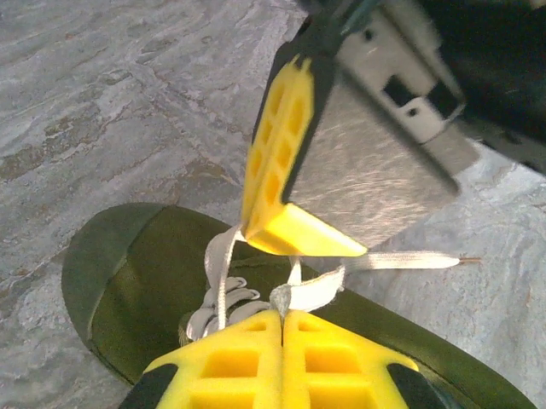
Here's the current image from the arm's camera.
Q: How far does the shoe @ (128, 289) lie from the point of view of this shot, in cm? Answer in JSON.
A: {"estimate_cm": 18.2}
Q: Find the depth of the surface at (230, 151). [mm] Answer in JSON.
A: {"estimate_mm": 282}
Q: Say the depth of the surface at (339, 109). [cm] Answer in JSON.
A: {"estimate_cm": 7.8}
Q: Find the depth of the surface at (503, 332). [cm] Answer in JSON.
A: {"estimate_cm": 21.4}
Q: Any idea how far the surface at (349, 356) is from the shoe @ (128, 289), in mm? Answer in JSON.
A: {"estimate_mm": 149}
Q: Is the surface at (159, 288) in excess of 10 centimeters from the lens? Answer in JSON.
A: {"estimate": true}
